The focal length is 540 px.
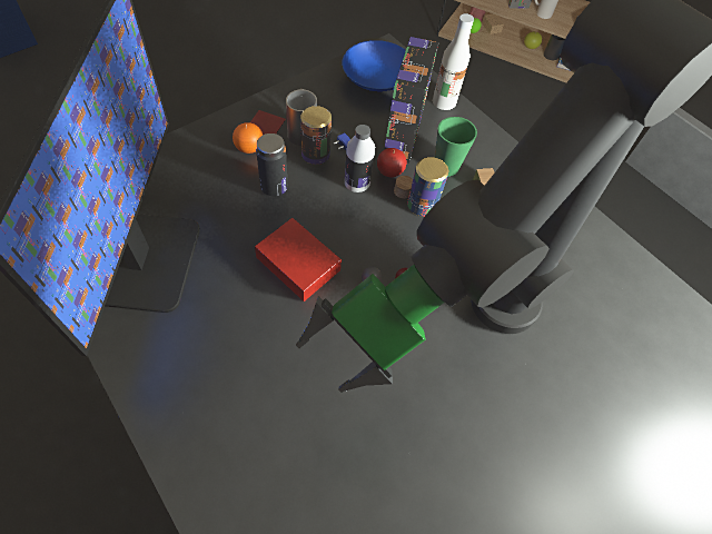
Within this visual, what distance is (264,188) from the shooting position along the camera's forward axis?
1172 millimetres

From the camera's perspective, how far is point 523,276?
63.6 centimetres

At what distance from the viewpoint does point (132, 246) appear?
3.294 feet

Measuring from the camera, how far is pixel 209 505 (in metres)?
0.86

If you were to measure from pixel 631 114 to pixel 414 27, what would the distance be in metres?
2.38

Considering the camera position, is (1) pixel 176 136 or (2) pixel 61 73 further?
(2) pixel 61 73

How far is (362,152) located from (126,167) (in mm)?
458

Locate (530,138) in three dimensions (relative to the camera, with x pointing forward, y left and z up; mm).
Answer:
(570, -178, 132)

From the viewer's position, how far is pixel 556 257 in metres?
0.86

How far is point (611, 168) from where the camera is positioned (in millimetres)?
656

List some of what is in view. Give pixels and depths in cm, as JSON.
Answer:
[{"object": "box", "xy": [298, 258], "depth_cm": 106.2}, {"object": "jar", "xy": [272, 164], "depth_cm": 109.6}, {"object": "bowl", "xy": [374, 65], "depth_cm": 143.3}, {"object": "bottle", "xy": [453, 66], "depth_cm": 125.7}]

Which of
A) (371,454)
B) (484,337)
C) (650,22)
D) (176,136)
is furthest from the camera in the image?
(176,136)

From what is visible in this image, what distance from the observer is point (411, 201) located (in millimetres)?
1172

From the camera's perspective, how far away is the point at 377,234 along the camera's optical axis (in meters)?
1.16

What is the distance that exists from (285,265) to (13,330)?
121.4 cm

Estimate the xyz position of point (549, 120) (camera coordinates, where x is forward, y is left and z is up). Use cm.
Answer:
(55.8, -19.3, 14.7)

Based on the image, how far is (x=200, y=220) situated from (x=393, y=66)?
0.67m

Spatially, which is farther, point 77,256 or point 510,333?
point 510,333
